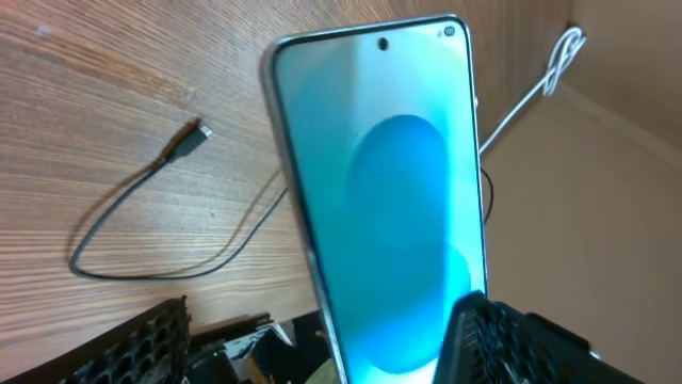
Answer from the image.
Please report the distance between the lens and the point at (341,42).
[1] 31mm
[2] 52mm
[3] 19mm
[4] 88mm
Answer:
4
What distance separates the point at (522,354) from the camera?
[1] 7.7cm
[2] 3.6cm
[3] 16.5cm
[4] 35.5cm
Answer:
1
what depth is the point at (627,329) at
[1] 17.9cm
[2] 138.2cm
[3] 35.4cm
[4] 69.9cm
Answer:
4
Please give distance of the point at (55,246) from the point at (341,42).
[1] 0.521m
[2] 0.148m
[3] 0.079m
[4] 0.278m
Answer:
4
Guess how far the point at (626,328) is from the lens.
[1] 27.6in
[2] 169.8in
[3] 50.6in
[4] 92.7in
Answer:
1
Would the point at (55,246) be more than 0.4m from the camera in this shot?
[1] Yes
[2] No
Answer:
2
